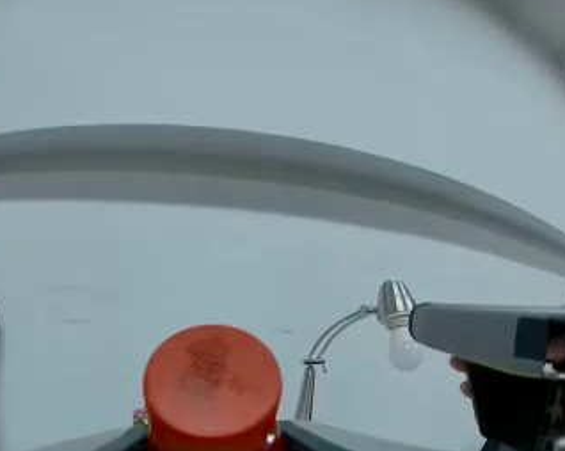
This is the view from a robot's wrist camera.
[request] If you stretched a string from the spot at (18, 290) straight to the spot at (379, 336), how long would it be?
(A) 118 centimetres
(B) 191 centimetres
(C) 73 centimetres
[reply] (A) 118 centimetres
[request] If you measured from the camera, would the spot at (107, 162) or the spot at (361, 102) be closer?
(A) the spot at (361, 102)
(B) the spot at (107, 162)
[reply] (B) the spot at (107, 162)
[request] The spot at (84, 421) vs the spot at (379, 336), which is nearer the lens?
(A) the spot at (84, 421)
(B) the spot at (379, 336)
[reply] (A) the spot at (84, 421)
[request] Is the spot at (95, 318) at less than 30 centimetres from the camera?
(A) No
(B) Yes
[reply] (A) No
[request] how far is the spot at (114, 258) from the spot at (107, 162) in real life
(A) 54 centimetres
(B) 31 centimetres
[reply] (B) 31 centimetres
